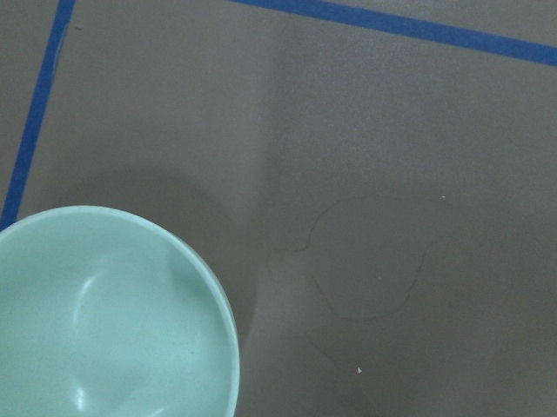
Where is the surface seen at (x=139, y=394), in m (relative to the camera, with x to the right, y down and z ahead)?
(-0.073, 0.099, 0.211)

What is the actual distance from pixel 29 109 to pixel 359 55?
19.4 centimetres

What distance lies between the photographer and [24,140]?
23.5 centimetres

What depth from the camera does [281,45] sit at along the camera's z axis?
0.736 feet

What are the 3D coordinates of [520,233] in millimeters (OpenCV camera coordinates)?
(127, 14, 211)

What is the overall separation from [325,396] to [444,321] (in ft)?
0.247

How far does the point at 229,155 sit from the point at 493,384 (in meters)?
0.186

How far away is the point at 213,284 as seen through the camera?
17.0 centimetres

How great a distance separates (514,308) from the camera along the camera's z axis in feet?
0.685

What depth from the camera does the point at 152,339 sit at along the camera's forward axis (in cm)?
21.3

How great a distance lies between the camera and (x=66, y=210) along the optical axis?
169 mm

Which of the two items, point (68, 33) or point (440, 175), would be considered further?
point (68, 33)

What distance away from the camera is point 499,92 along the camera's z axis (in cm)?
21.4

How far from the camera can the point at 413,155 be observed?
0.216 m

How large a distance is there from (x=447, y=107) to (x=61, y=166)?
0.721 feet

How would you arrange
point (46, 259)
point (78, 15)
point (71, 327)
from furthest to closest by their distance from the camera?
point (78, 15), point (71, 327), point (46, 259)

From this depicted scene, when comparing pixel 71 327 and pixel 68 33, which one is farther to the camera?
pixel 68 33

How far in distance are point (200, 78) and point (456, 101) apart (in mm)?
141

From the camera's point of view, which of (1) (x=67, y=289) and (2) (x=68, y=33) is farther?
(2) (x=68, y=33)

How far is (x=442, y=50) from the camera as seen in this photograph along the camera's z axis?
21.7 centimetres

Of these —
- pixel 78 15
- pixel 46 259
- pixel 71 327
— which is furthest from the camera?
pixel 78 15

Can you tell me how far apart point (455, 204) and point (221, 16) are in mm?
167

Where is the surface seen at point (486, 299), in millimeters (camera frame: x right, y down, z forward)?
(109, 49, 210)
